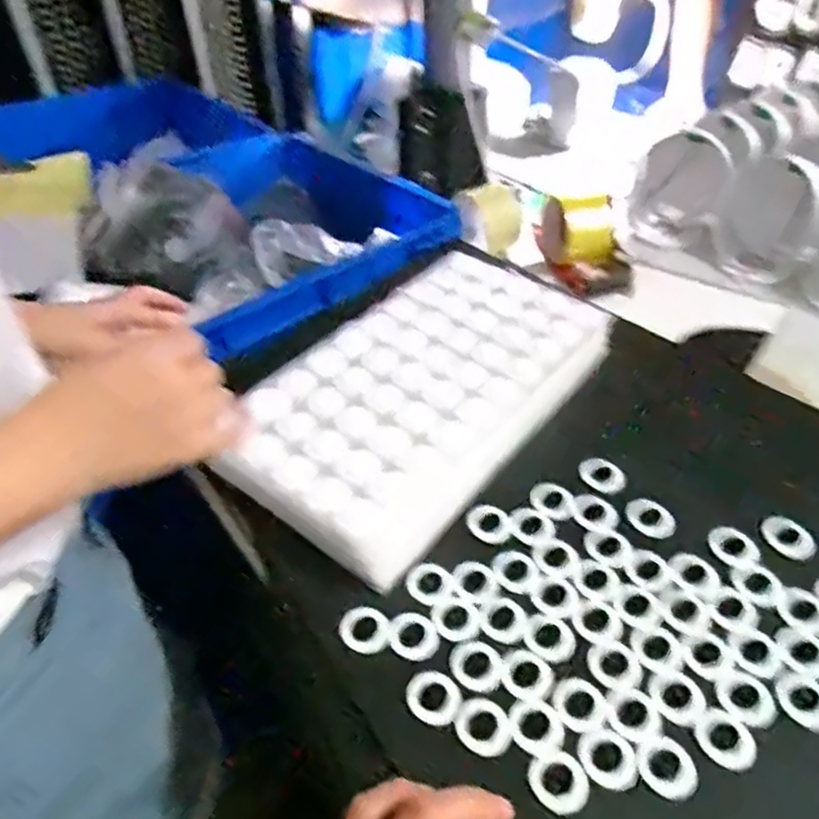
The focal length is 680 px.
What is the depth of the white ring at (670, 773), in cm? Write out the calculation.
Edge pixels: (667, 737), (667, 800)
Physical size ≈ 3.3 cm
Apparent size = 800 - 737 = 63 px
Depth = focal length * physical size / apparent size = 680 * 3.3 / 63 = 35.6 cm
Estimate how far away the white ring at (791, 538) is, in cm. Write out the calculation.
Edge pixels: (763, 520), (812, 556)
Physical size ≈ 4.2 cm
Apparent size = sqrt((812 - 763)^2 + (556 - 520)^2) = 61 px
Depth = focal length * physical size / apparent size = 680 * 4.2 / 61 = 46.8 cm
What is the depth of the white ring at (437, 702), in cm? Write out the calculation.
Edge pixels: (405, 699), (462, 699)
Physical size ≈ 3.3 cm
Apparent size = 462 - 405 = 57 px
Depth = focal length * physical size / apparent size = 680 * 3.3 / 57 = 39.4 cm
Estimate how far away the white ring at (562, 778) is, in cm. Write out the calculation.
Edge pixels: (558, 751), (558, 815)
Physical size ≈ 3.3 cm
Apparent size = 815 - 751 = 64 px
Depth = focal length * physical size / apparent size = 680 * 3.3 / 64 = 35.1 cm
